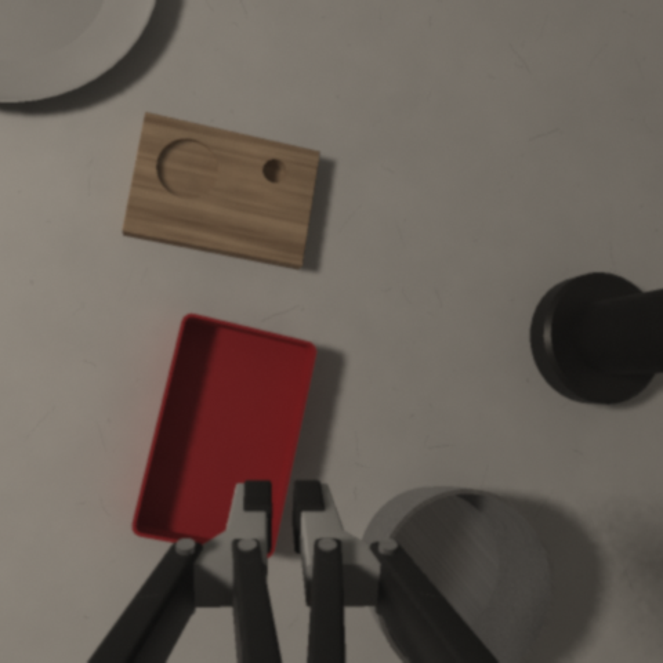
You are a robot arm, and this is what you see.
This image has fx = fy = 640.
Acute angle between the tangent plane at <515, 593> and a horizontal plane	83 deg
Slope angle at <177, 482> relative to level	0 deg
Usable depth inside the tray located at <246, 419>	0.020 m
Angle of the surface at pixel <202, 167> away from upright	90 deg
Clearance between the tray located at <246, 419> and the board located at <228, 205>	0.043 m
